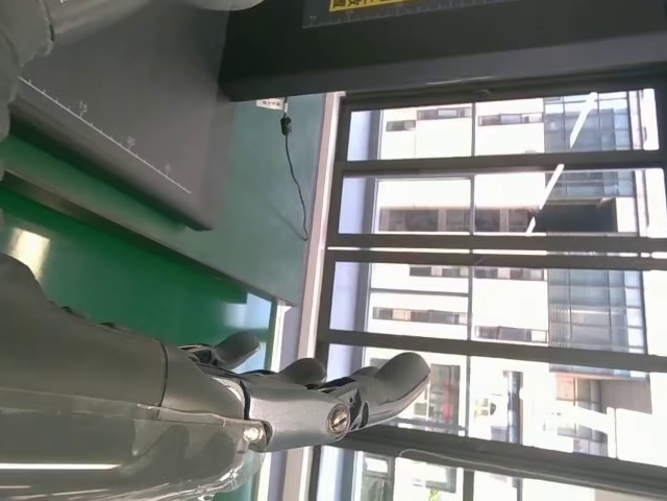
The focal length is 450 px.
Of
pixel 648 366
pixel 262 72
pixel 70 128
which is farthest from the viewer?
pixel 648 366

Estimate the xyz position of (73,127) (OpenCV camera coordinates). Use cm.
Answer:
(-17.8, -8.4, 29.6)

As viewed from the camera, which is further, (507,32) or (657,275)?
(657,275)

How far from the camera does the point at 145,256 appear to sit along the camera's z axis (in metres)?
0.477

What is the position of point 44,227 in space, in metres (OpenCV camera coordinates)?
(-0.241, -0.020, 0.358)

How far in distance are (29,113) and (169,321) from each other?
30.3cm

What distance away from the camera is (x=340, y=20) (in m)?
0.421

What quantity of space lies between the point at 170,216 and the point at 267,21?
215mm

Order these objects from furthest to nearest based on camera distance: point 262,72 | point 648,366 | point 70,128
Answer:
point 648,366
point 262,72
point 70,128

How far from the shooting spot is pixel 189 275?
551mm

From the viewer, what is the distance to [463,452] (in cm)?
245.6

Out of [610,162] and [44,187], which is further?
[610,162]

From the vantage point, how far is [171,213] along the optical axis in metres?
0.426

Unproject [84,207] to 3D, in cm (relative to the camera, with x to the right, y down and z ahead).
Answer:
(-20.1, -3.5, 35.1)

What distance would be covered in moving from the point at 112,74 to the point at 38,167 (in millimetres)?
86

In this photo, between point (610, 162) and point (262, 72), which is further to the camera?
point (610, 162)

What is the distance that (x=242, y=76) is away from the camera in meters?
0.444

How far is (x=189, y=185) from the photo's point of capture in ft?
1.388

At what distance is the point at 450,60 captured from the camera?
40.1 cm

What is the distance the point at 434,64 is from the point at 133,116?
0.854ft

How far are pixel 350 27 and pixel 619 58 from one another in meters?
0.230

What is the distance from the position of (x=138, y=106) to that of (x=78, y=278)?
16.4 cm

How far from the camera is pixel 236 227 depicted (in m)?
0.575
